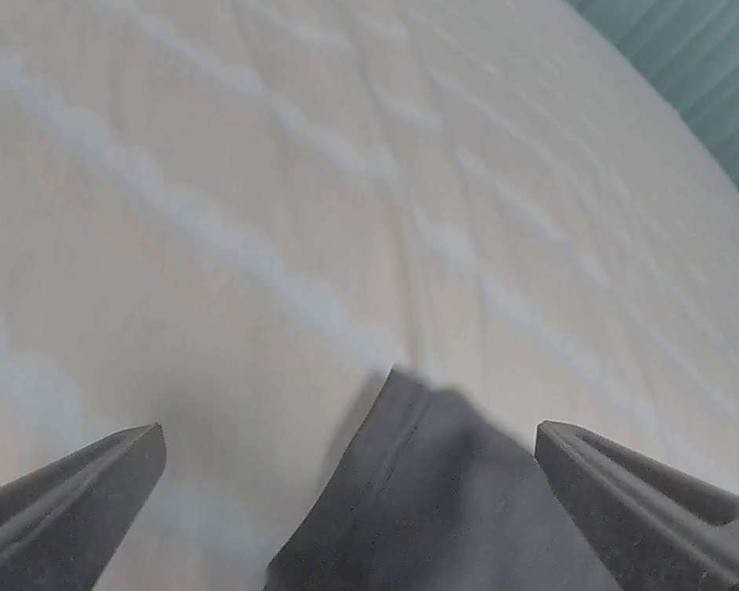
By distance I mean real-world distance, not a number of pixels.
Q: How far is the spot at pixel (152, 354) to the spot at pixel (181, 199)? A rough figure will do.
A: approx 2 in
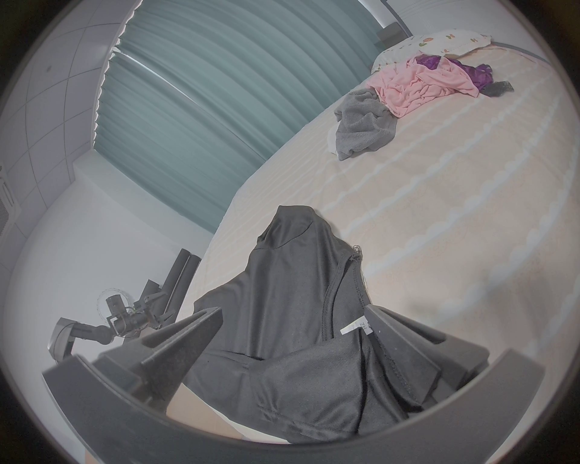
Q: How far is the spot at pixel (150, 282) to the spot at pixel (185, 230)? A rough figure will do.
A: approx 38 in
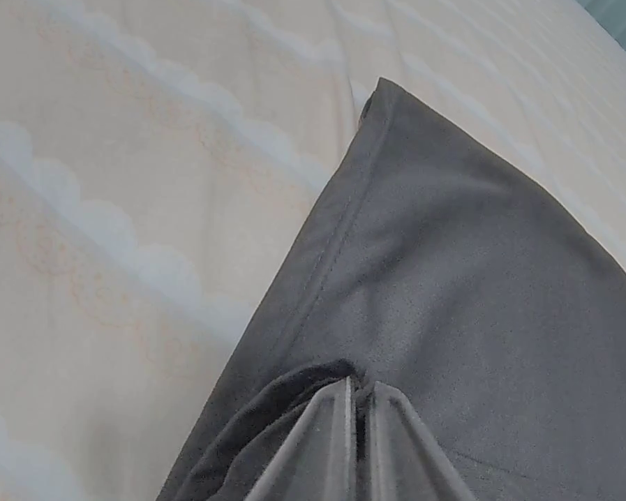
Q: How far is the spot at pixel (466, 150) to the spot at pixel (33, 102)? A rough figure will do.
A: approx 9 in
